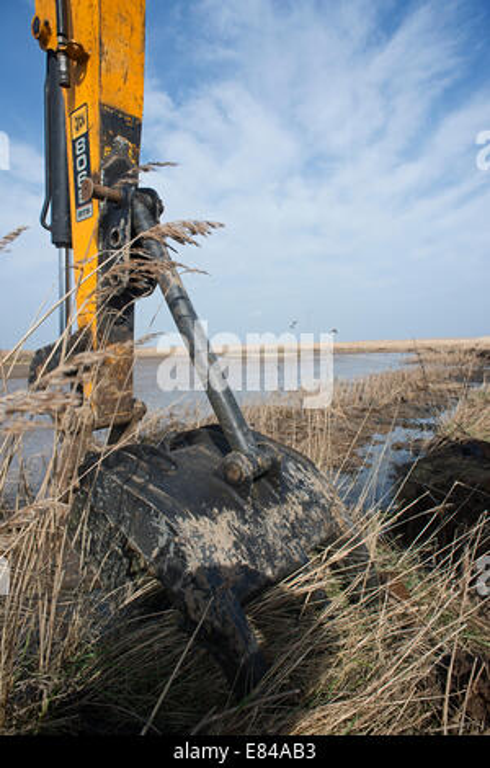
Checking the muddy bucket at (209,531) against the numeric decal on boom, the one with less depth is the muddy bucket.
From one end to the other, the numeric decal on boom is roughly 1.3 ft.
